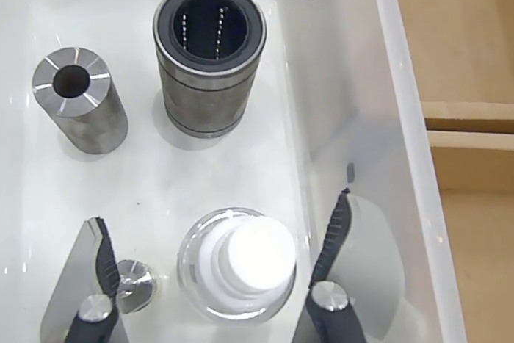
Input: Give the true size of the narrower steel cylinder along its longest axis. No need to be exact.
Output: Approx. 2 inches.
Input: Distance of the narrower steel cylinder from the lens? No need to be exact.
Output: Approx. 7 inches.
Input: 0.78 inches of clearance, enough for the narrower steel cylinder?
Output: No.
